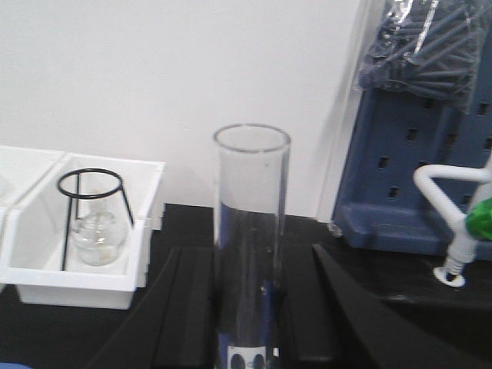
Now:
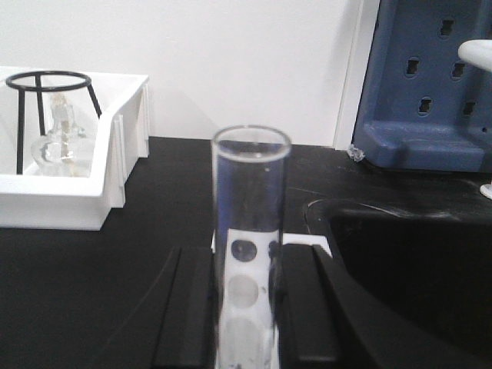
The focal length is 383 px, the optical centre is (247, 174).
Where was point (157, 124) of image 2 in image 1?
[167, 193]
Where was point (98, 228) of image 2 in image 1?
[126, 309]
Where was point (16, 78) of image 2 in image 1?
[62, 178]
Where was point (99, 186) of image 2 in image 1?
[133, 282]
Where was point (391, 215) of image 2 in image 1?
hidden
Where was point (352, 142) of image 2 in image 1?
[332, 218]
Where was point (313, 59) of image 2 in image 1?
[302, 150]
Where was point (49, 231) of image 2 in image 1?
[86, 310]
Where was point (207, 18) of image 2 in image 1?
[216, 114]
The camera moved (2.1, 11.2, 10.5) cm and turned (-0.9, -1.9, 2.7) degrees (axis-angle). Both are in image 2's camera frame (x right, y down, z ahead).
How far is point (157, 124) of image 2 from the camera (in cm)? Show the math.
Match in image 1: (167, 193)
Lens distortion: small
Without the rotation = (167, 193) rotated by (0.9, 1.9, -2.7) degrees = (181, 190)
Parallax in y = 190 - 124 = 66 px
Pixels from centre = 190 - 174 = 16 px
Depth = (focal length * move down - pixels from centre * move ahead) / parallax = (383 * 11.2 - 16 * 10.5) / 66 = (4289.6 - 168) / 66 = 4121.6 / 66 = 62.4 cm
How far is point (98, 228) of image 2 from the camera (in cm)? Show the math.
Match in image 1: (126, 309)
Lens distortion: small
Without the rotation = (126, 309) rotated by (0.9, 1.9, -2.7) degrees = (147, 306)
Parallax in y = 306 - 228 = 78 px
Pixels from centre = 306 - 174 = 132 px
Depth = (focal length * move down - pixels from centre * move ahead) / parallax = (383 * 11.2 - 132 * 10.5) / 78 = (4289.6 - 1386) / 78 = 2903.6 / 78 = 37.2 cm
